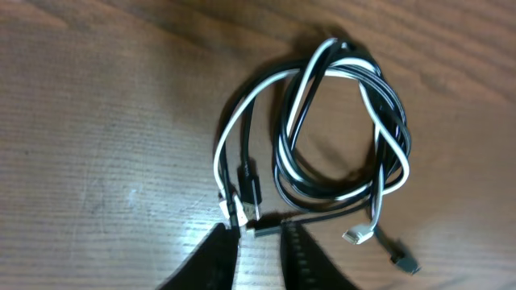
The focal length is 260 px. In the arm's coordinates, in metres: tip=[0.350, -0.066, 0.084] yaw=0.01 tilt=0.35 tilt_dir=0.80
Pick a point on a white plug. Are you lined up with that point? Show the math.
White plug: pixel (357, 236)
Going straight down, the gripper lands at: (225, 168)
Error right in the image ≈ 0.111 m
Error up in the image ≈ -0.068 m
Image right, in the arm's axes = (cos(yaw), sin(yaw)) = (cos(0.01), sin(0.01)) = (1.000, 0.010)
Image up, in the arm's axes = (-sin(yaw), cos(yaw)) = (-0.010, 1.000)
Move = error right × image right + error up × image up = 0.111 × (1.000, 0.010) + (-0.068) × (-0.010, 1.000) = (0.112, -0.067) m
Goal = tip + move = (0.350, -0.066) + (0.112, -0.067) = (0.462, -0.133) m
Distance to move = √(0.112² + (-0.067)²) = 0.131 m
Lined up (within 0.02 m)? 0.131 ≥ 0.02, so no
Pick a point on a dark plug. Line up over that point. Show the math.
Dark plug: pixel (406, 263)
Going straight down, the gripper lands at: (225, 168)
Error right in the image ≈ 0.162 m
Error up in the image ≈ -0.099 m
Image right, in the arm's axes = (cos(yaw), sin(yaw)) = (cos(0.01), sin(0.01)) = (1.000, 0.010)
Image up, in the arm's axes = (-sin(yaw), cos(yaw)) = (-0.010, 1.000)
Move = error right × image right + error up × image up = 0.162 × (1.000, 0.010) + (-0.099) × (-0.010, 1.000) = (0.163, -0.097) m
Goal = tip + move = (0.350, -0.066) + (0.163, -0.097) = (0.513, -0.163) m
Distance to move = √(0.163² + (-0.097)²) = 0.190 m
Lined up before moving (within 0.02 m)? 0.190 ≥ 0.02, so no
